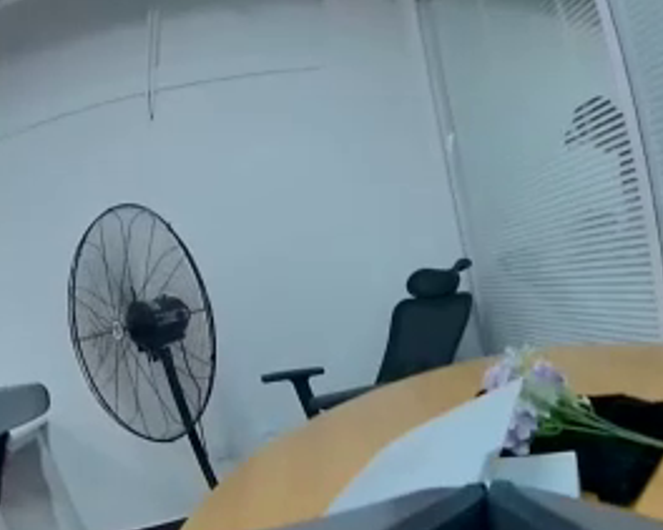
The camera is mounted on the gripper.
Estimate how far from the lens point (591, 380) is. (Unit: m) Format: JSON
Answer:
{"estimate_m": 0.56}
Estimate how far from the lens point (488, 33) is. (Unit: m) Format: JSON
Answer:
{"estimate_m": 1.20}
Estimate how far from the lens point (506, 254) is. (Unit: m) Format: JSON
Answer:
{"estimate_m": 1.34}
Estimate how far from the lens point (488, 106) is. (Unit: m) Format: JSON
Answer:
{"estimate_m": 1.28}
